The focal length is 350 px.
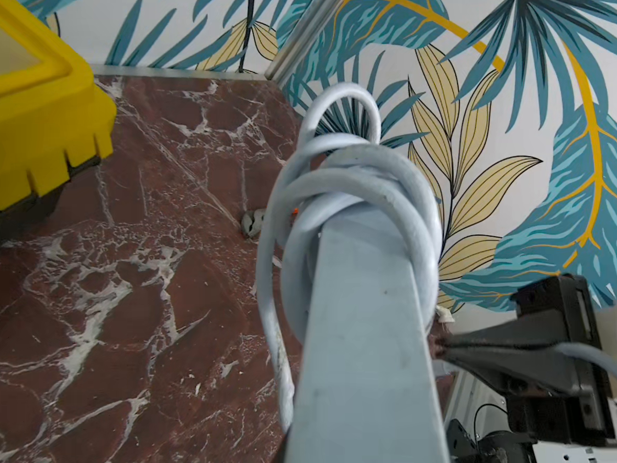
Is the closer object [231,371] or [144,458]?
[144,458]

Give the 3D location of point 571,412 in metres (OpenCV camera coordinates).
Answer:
(0.170, 0.110, 0.204)

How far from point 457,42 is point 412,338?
27.25 inches

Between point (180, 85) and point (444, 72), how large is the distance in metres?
0.470

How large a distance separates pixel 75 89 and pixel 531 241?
2.331 feet

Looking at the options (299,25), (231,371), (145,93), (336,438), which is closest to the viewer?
(336,438)

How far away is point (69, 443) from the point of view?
0.319 meters

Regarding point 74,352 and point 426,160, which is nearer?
point 74,352

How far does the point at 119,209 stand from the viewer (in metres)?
0.446

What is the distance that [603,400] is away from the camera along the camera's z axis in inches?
7.58

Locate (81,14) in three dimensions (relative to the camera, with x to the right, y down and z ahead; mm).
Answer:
(-280, -256, 492)

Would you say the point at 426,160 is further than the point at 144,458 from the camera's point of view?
Yes

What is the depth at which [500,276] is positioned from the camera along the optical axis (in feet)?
2.269

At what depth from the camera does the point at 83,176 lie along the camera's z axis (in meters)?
0.441

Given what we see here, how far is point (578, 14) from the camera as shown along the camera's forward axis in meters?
0.501

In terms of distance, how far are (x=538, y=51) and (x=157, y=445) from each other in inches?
28.88

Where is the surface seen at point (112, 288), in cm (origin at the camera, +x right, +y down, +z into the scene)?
(-19.7, 5.5, 39.7)

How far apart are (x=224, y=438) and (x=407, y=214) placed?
1.215 ft

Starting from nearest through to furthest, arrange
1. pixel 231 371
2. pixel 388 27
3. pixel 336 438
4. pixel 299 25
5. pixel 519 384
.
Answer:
pixel 336 438 < pixel 519 384 < pixel 231 371 < pixel 388 27 < pixel 299 25

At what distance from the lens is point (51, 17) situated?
1.555 feet

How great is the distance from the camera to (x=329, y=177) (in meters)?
0.105

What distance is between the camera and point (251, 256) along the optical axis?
1.723 ft
